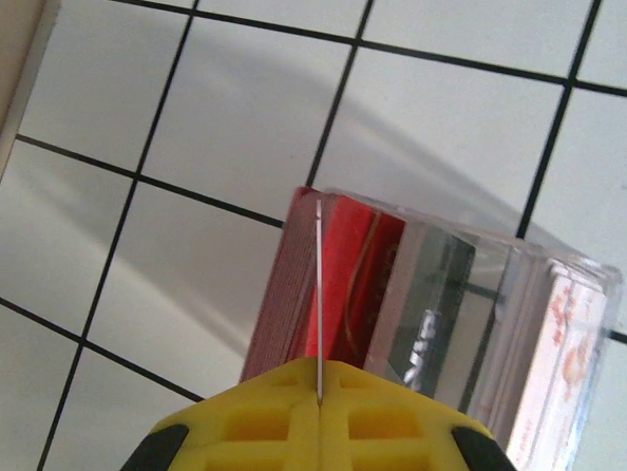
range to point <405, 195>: 198mm
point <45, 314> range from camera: 245mm
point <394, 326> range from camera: 131mm
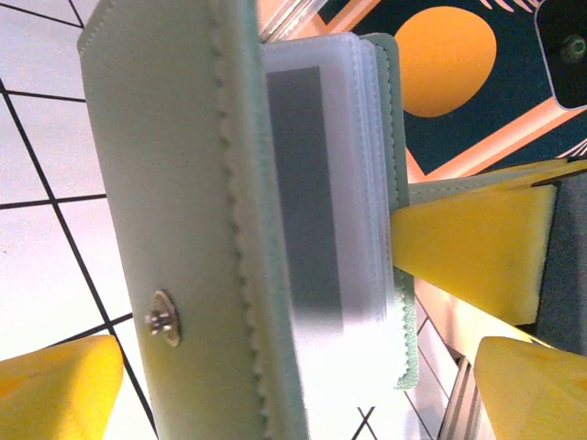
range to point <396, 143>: 93mm
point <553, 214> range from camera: 82mm
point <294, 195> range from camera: 79mm
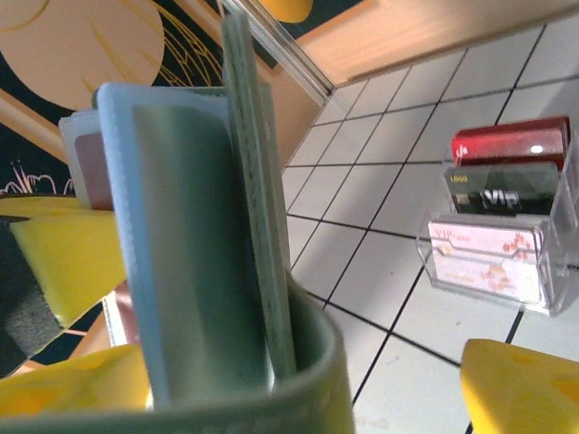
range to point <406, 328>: 339mm
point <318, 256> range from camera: 498mm
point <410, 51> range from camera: 628mm
